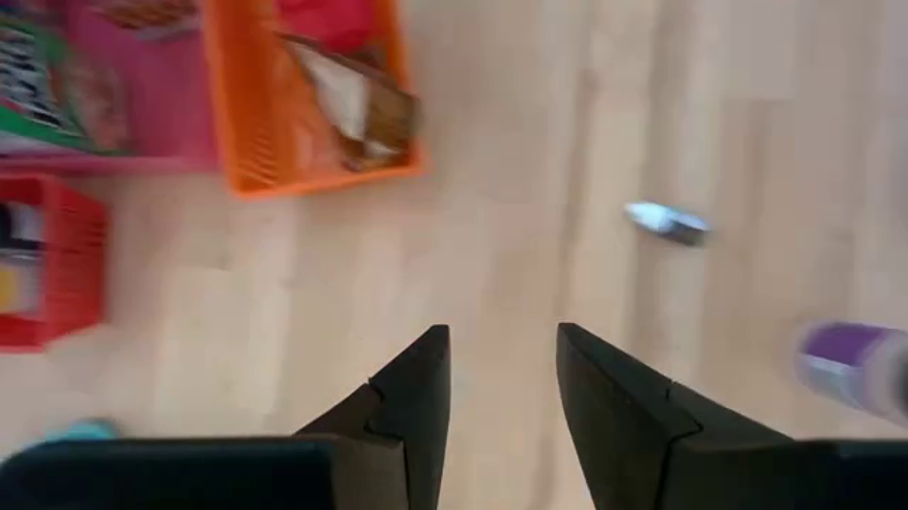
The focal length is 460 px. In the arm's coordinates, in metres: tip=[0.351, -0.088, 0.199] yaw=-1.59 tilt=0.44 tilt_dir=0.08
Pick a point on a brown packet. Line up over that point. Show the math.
Brown packet: at (371, 111)
Going straight down, the gripper lands at: (489, 312)
Offset right in the picture ≈ -0.061 m
Offset up in the picture ≈ 0.106 m
Picture right, in the arm's axes = (cos(yaw), sin(yaw)) = (cos(-1.59), sin(-1.59)) = (-0.019, -1.000)
Picture up, in the arm's axes = (-sin(yaw), cos(yaw)) = (1.000, -0.019)
Move = offset right × picture right + offset up × picture up = -0.061 × (-0.019, -1.000) + 0.106 × (1.000, -0.019) = (0.107, 0.059) m
Target = tip + move = (0.351, -0.088) + (0.107, 0.059) = (0.458, -0.029) m
Length of the move = √(0.107² + 0.059²) = 0.122 m
Lined up before the move (within 0.02 m)? 0.122 ≥ 0.02, so no
